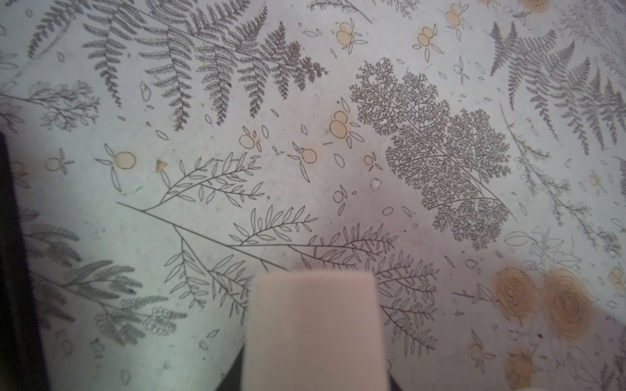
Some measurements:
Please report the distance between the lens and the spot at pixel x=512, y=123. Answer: Roughly 15.9 centimetres.
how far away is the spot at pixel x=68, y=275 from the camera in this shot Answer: 9.1 centimetres from the camera.
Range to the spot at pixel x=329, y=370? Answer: About 6.1 centimetres.
